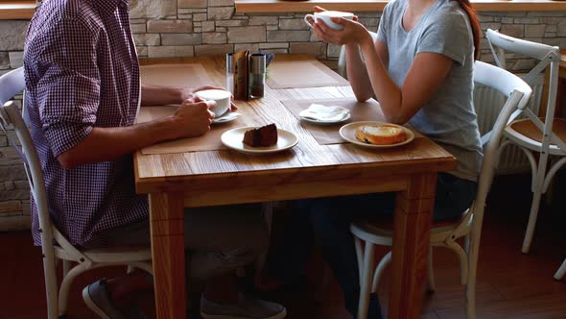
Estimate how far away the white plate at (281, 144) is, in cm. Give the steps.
Endpoints: (220, 139), (298, 142)
Actual size ≈ 19.4 cm
Size in the image = sqrt((298 - 220)^2 + (142 - 139)^2) = 78 px
Focal length ≈ 630 px
Depth = focal length * actual size / size in the image = 630 * 19.4 / 78 = 156.7 cm
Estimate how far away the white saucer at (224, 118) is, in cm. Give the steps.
Endpoints: (213, 123), (238, 112)
Actual size ≈ 7.8 cm
Size in the image = sqrt((238 - 213)^2 + (123 - 112)^2) = 27 px
Depth = focal length * actual size / size in the image = 630 * 7.8 / 27 = 182.0 cm
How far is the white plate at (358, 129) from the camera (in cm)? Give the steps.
Endpoints: (339, 134), (414, 134)
Actual size ≈ 19.7 cm
Size in the image = 414 - 339 = 75 px
Depth = focal length * actual size / size in the image = 630 * 19.7 / 75 = 165.5 cm
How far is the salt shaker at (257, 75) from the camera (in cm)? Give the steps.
Endpoints: (257, 53), (257, 98)
Actual size ≈ 14.5 cm
Size in the image = 98 - 53 = 45 px
Depth = focal length * actual size / size in the image = 630 * 14.5 / 45 = 203.0 cm
